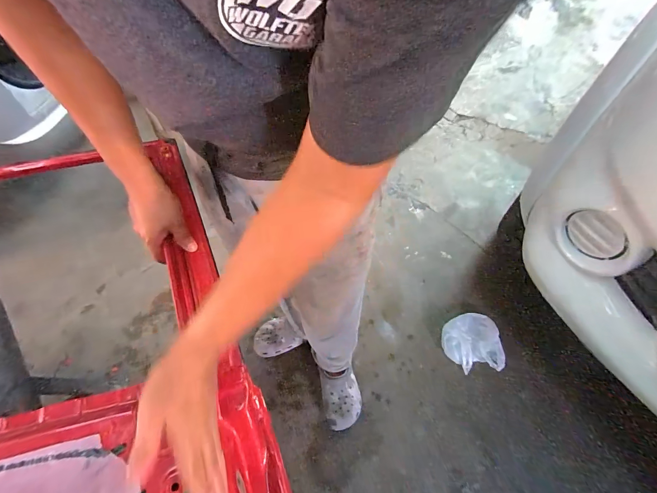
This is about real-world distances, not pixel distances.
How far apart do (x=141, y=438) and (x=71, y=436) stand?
15.5 centimetres

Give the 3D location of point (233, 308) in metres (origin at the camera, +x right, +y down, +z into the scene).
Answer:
(-0.102, 0.067, 0.324)

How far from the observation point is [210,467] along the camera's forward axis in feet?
1.077

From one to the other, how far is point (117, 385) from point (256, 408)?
983mm

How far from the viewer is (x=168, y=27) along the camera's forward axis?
206mm

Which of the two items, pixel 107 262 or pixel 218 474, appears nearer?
pixel 218 474

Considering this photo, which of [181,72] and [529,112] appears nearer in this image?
[181,72]

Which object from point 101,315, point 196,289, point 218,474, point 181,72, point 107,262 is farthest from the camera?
point 107,262

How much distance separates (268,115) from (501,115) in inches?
91.29

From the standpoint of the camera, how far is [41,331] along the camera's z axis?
3.725 ft

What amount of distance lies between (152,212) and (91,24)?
0.294 metres

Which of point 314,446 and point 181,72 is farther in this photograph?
point 314,446

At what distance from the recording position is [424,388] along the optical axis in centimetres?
110.3

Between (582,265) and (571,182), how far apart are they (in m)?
0.167

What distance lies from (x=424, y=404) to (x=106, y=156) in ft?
3.733

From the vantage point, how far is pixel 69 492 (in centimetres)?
33.1

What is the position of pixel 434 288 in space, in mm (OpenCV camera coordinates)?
(447, 178, 1267)

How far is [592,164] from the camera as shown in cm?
56.4

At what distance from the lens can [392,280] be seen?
4.432ft

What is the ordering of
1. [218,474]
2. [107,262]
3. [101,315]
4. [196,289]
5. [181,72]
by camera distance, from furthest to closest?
[107,262], [101,315], [196,289], [218,474], [181,72]

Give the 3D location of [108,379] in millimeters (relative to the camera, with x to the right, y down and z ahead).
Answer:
(-812, 492, 1116)

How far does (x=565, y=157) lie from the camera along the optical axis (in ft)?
2.146

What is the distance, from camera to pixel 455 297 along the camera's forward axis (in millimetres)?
1235
